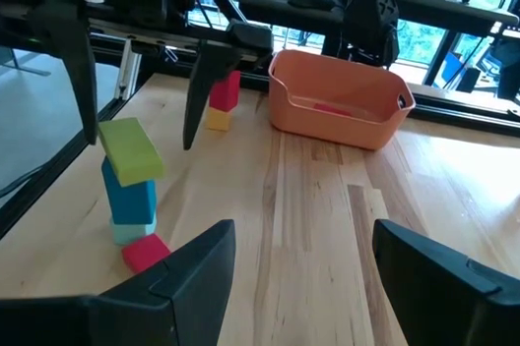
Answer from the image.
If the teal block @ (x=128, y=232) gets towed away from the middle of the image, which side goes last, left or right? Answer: right
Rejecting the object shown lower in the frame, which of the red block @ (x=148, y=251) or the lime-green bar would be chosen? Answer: the lime-green bar
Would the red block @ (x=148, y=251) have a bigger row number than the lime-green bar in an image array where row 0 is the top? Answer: yes
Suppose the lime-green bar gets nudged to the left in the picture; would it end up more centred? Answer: no
